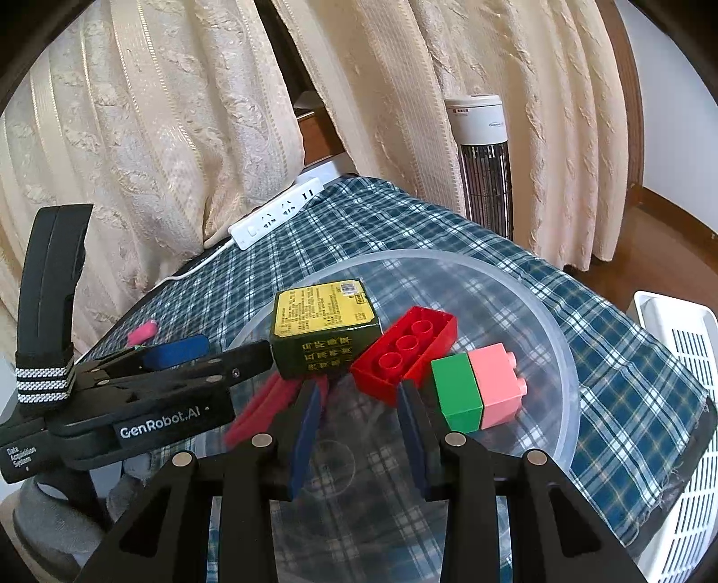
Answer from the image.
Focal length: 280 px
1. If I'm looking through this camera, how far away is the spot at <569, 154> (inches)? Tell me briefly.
Looking through the camera, the spot at <569, 154> is about 24.0 inches away.
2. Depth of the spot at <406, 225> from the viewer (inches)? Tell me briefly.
The z-distance from the camera to the spot at <406, 225> is 11.7 inches.
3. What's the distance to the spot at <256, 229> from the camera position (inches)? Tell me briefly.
Looking through the camera, the spot at <256, 229> is about 16.9 inches away.
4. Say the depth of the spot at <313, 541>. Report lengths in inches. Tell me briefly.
The distance between the lens and the spot at <313, 541> is 4.3 inches.
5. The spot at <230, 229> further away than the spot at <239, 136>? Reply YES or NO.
YES
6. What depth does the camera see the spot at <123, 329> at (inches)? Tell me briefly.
The spot at <123, 329> sits 17.3 inches from the camera.
